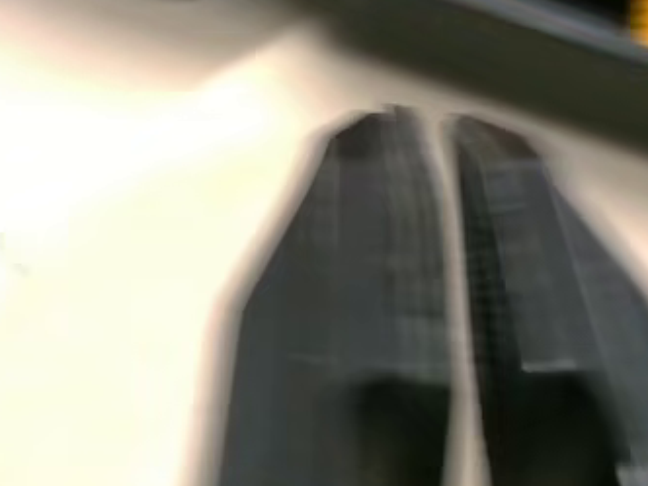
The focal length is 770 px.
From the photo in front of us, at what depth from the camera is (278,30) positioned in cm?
14.9

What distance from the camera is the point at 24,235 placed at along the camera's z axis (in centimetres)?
13.7

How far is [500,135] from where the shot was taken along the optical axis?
84 millimetres

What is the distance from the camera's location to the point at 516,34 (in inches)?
4.94

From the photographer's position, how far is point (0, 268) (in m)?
0.14

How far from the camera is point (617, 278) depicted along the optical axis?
66 mm

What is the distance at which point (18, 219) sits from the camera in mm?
138

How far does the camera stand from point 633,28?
14.3cm
